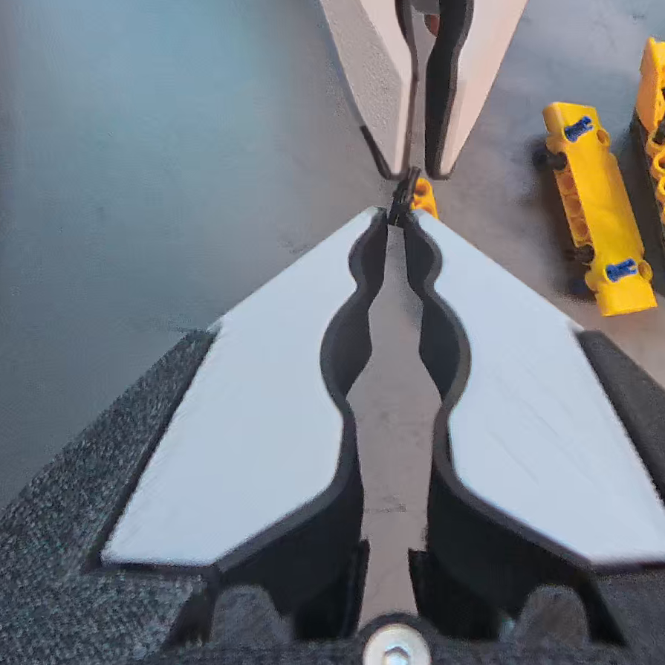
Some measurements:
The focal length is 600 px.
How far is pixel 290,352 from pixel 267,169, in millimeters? 124 millimeters
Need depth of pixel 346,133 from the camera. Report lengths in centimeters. 20.2 centimeters
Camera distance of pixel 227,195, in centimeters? 20.0 centimeters
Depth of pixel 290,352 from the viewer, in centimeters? 9.3 centimeters
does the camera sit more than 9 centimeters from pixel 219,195 Yes
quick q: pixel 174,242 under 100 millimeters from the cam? No
